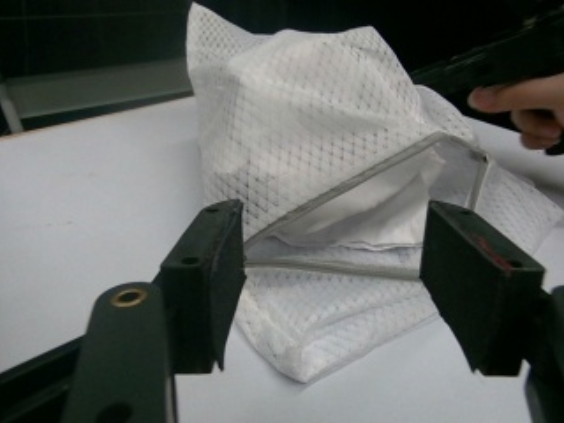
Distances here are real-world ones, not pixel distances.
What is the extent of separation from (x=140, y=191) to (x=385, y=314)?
0.722ft

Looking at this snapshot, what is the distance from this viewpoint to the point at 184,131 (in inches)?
16.71

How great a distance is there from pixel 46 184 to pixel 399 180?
0.286 metres

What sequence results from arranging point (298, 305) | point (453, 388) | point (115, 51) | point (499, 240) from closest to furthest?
point (499, 240) → point (453, 388) → point (298, 305) → point (115, 51)

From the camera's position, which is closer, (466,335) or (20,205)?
(466,335)

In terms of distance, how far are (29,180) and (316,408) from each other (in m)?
0.302

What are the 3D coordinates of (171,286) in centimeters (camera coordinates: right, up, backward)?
(-2.0, -1.4, -7.2)

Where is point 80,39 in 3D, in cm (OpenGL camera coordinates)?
(-77.4, 66.1, -149.5)

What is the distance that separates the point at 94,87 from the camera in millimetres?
1573

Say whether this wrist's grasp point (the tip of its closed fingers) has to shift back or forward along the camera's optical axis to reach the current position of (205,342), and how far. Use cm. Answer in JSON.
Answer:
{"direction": "back", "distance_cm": 3.8}

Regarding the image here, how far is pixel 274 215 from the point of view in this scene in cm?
22.0

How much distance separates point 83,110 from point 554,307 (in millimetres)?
1805

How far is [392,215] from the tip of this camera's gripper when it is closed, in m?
0.164

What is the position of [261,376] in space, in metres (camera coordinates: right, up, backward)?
(-0.010, -0.082, -0.191)

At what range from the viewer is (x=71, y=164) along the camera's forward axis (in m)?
0.357

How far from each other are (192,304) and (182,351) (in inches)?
0.41

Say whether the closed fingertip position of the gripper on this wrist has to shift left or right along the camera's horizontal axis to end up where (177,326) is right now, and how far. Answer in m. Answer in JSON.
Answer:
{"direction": "left", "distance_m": 0.034}

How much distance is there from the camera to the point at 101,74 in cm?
157.4

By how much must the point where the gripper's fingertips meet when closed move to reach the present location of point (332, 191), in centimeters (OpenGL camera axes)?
(1.4, 1.9, -10.5)

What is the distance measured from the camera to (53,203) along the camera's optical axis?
30.7 centimetres

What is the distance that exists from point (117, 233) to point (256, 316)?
0.126 meters

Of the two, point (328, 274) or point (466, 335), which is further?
point (328, 274)

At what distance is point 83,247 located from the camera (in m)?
0.265

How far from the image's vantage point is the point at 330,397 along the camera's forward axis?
183 mm

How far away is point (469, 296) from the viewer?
78 mm

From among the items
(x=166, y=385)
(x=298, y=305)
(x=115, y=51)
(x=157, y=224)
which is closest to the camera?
(x=166, y=385)

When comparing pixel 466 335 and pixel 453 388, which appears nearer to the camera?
pixel 466 335
